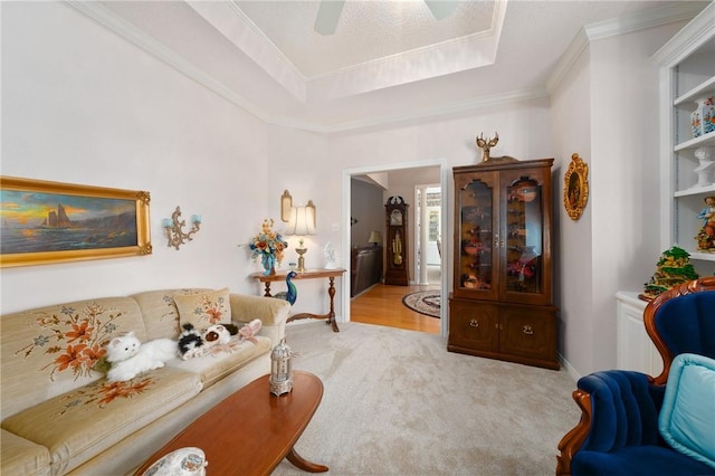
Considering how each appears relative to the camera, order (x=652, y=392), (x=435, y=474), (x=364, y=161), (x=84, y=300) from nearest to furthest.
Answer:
(x=652, y=392)
(x=435, y=474)
(x=84, y=300)
(x=364, y=161)

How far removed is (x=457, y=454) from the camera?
1492 mm

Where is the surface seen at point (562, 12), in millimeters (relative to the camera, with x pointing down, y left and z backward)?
(-1624, -1479, -1849)

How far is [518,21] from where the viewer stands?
6.32 ft

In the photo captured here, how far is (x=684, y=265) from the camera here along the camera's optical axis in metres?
1.53

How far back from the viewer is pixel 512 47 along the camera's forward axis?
2184 millimetres

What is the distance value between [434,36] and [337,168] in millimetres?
1964

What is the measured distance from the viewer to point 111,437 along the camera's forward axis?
1178 millimetres

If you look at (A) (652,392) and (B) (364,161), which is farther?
(B) (364,161)

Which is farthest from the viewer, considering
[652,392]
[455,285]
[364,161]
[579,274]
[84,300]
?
[364,161]

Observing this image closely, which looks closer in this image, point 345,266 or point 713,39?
point 713,39

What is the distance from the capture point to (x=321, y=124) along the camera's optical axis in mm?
3727

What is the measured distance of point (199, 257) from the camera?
2615 millimetres

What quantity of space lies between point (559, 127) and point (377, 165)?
6.68 feet

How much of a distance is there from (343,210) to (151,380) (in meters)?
2.80

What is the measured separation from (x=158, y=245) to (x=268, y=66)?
1986 millimetres

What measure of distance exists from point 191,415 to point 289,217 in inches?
97.7

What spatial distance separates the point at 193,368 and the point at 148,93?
223 centimetres

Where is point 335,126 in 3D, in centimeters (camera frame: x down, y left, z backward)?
(-163, 32, -375)

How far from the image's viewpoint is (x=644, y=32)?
1871mm

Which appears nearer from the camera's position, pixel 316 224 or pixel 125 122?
pixel 125 122

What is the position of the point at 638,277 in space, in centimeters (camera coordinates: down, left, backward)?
(29, -205, -187)

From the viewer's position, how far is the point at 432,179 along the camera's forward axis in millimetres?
6449
